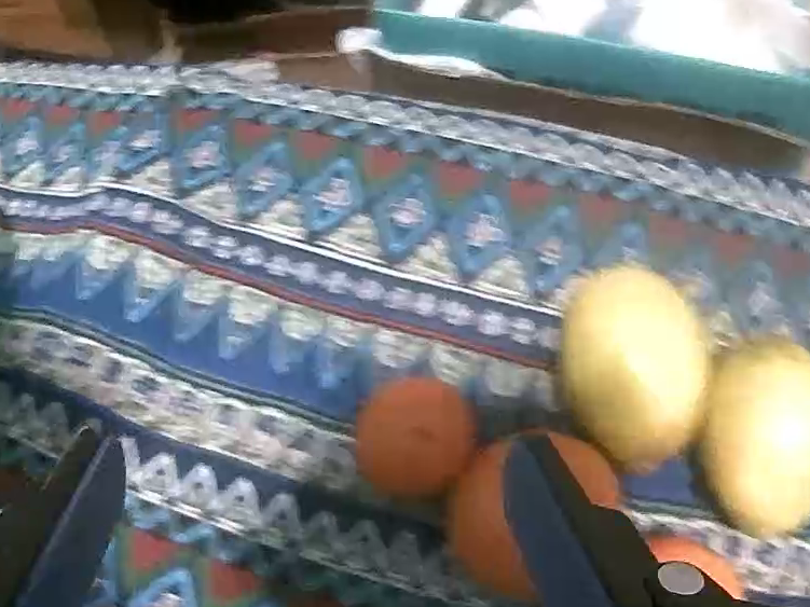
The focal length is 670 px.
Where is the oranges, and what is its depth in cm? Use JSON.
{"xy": [414, 433], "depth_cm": 23.4}
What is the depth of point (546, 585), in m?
0.09
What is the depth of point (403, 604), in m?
0.24
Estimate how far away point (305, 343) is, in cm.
29.4
